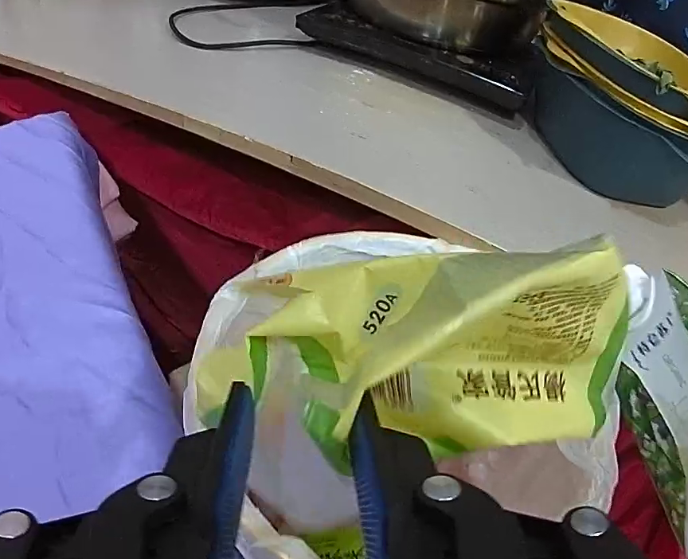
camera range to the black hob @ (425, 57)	0.48 m
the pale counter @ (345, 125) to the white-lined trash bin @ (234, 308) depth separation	0.14 m
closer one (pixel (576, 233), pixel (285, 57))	pixel (576, 233)
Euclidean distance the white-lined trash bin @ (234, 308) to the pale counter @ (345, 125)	0.22 m
